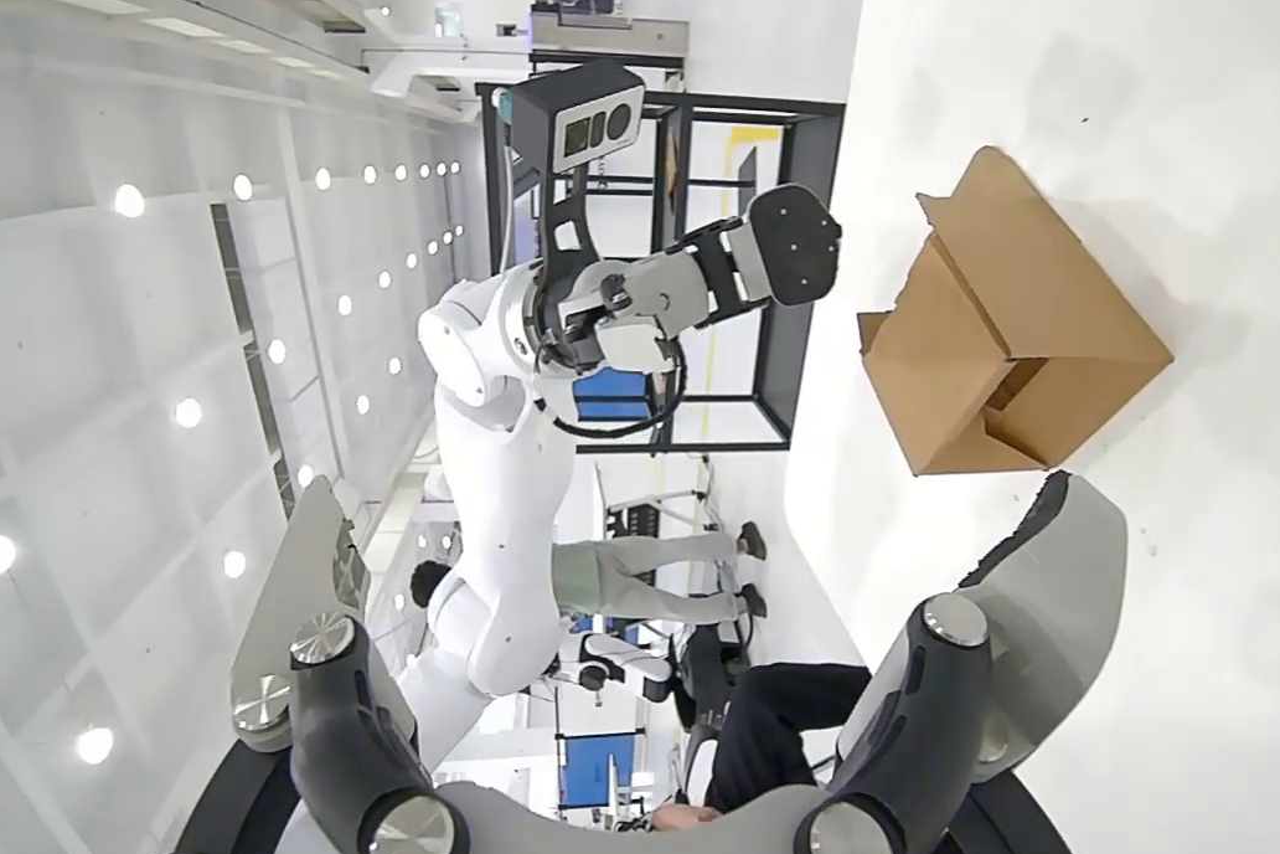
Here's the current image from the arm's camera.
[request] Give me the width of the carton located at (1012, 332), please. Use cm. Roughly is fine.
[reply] Approx. 12 cm.
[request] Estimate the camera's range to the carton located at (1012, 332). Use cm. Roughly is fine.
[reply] Approx. 22 cm.
